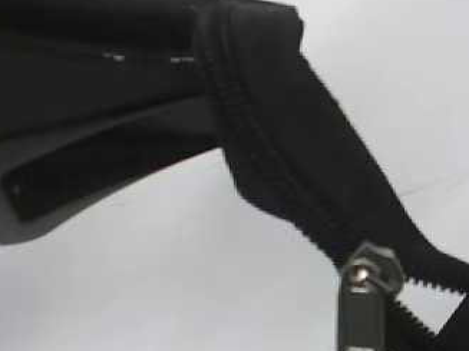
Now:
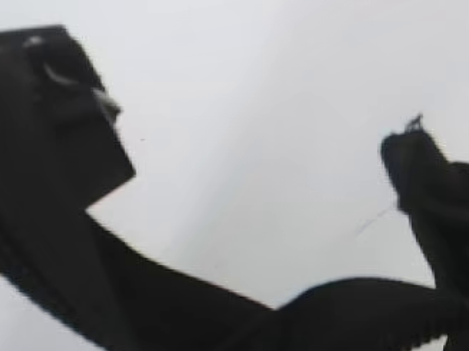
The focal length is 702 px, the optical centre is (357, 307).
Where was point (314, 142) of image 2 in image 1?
[379, 108]
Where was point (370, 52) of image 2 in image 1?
[452, 41]
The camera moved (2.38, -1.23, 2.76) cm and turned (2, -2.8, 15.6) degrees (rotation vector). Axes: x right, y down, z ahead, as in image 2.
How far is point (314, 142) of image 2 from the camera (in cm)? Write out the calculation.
In image 1: (379, 108)
Lens distortion: small
With the camera's turn undone = (379, 108) rotated by (-2, 2.8, -15.6) degrees = (362, 131)
Disparity in x = 362 − 314 = 48 px
Pixels from centre = 362 − 357 = 5 px
Depth = (focal length × move right − pixels from centre × move ahead) ÷ disparity = (702 × 2.38 − 5 × 2.76) ÷ 48 = (1670.76 − 13.8) ÷ 48 = 1656.96 ÷ 48 = 34.5 cm
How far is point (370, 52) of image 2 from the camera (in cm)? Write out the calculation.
In image 1: (452, 41)
Lens distortion: small
With the camera's turn undone = (452, 41) rotated by (-2, 2.8, -15.6) degrees = (414, 47)
Disparity in x = 414 − 370 = 44 px
Pixels from centre = 414 − 357 = 57 px
Depth = (focal length × move right − pixels from centre × move ahead) ÷ disparity = (702 × 2.38 − 57 × 2.76) ÷ 44 = (1670.76 − 157.32) ÷ 44 = 1513.44 ÷ 44 = 34.4 cm
